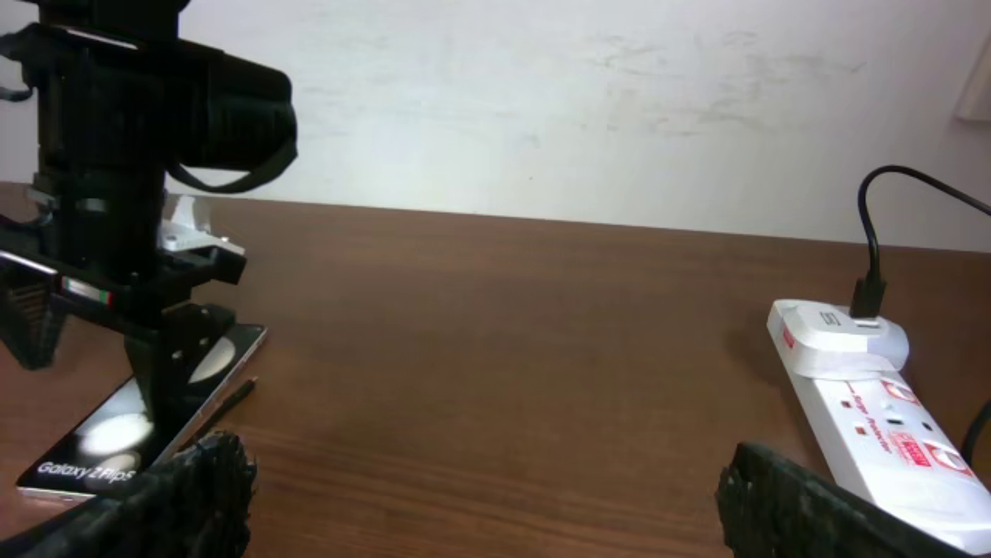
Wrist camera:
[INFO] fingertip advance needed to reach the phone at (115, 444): 7 in.
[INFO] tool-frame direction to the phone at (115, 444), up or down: Down.
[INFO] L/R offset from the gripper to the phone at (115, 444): 9 in to the left.
